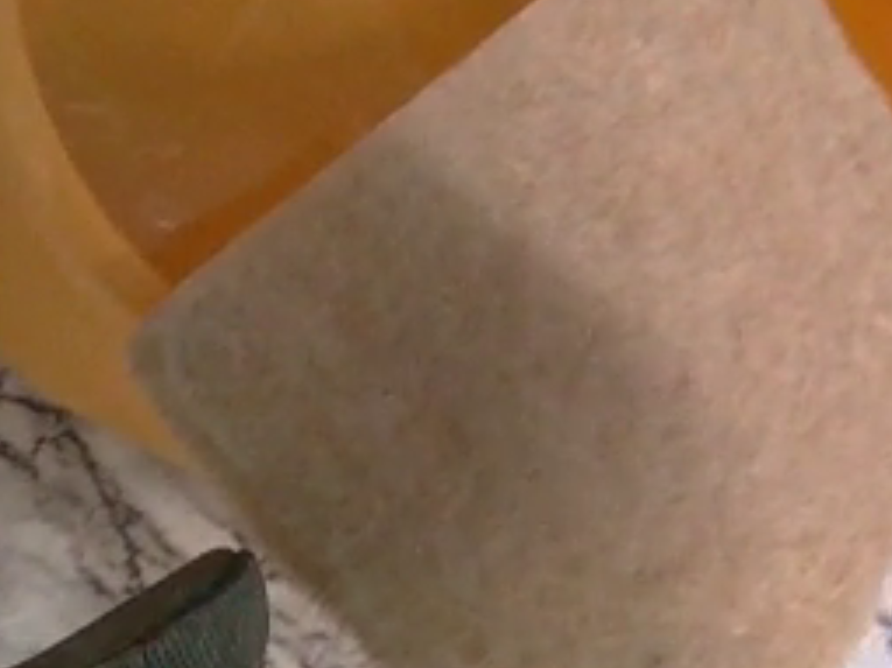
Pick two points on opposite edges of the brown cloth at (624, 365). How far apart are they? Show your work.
Actual size ~ 9.7 cm
Edge pixels: (414, 103), (849, 646)
Apparent size = sqrt((849 - 414)**2 + (646 - 103)**2) = 696 px
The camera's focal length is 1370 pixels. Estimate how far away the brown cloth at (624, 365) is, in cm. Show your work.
Distance from the camera = focal length * actual size / apparent size = 1370 * 9.7 / 696 = 19.1 cm
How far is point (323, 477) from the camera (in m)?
0.147
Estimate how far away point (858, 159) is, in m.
0.230
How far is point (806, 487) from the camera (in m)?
0.200
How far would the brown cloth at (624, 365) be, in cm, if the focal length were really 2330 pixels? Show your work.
Distance from the camera = focal length * actual size / apparent size = 2330 * 9.7 / 696 = 32.5 cm
